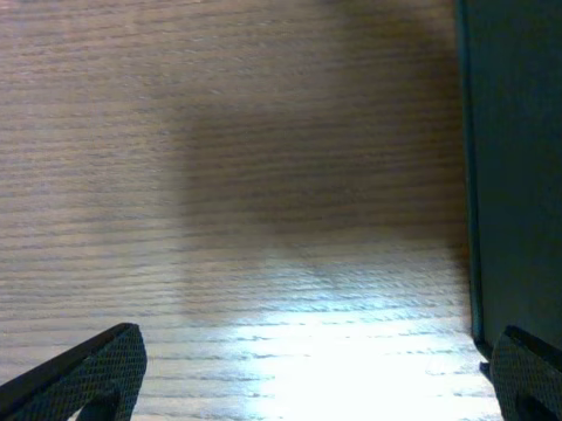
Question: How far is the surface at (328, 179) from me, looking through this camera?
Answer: ~14.1 centimetres

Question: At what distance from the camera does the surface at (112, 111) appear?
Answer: ~14.7 centimetres

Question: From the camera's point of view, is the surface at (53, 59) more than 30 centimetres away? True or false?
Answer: False

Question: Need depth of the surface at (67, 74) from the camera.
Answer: ~14.8 centimetres

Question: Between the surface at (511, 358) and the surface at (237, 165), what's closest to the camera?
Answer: The surface at (511, 358)

